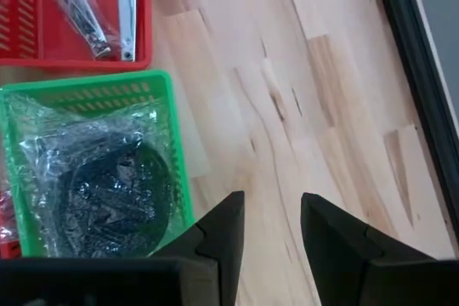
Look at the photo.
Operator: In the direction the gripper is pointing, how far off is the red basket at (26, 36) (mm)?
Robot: 143
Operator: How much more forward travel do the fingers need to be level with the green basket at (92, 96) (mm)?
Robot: 106
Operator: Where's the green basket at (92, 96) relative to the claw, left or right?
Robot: left
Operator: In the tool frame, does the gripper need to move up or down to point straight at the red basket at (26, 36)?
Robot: up
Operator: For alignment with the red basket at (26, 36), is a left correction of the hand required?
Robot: yes
